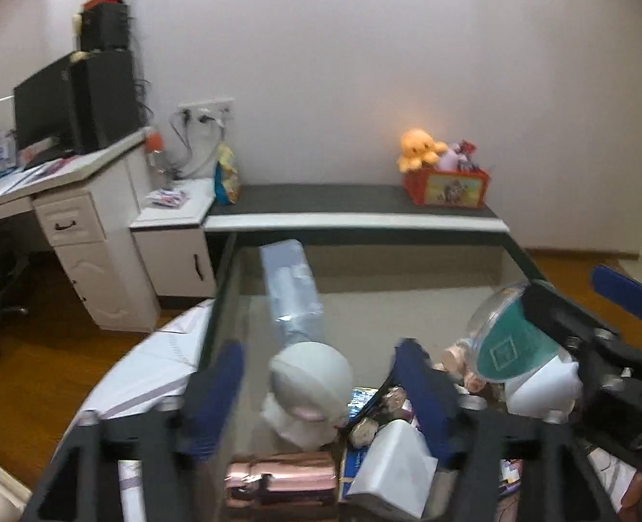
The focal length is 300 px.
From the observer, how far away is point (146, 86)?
0.920m

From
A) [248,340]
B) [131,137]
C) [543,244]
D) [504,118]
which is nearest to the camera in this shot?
[248,340]

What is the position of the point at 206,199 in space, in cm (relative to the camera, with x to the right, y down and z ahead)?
(-42.2, -22.8, 102.8)

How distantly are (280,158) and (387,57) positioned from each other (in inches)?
23.73

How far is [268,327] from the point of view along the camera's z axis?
233 mm

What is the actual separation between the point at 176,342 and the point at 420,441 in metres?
0.194

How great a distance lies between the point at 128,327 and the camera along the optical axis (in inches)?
39.20

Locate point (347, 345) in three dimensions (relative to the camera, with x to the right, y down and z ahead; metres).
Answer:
(0.020, 0.064, 0.221)

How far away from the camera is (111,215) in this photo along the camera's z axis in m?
0.790

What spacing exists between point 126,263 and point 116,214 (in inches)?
7.05

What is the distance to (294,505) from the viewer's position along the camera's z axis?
0.097 metres

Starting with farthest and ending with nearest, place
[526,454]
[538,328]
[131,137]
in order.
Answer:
[131,137] → [538,328] → [526,454]

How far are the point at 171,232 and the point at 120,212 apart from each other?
204 mm

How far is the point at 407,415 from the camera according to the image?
150 millimetres

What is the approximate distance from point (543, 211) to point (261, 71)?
161.1 cm

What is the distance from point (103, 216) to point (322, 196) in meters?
0.797

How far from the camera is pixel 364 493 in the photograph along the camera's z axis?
0.340 feet

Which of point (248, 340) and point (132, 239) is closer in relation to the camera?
point (248, 340)

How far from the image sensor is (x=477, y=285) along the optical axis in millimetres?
276

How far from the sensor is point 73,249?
75.8 cm

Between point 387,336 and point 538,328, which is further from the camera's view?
point 387,336

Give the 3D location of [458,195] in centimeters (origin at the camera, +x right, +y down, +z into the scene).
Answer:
(54.1, -26.2, 107.4)

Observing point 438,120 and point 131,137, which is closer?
point 131,137
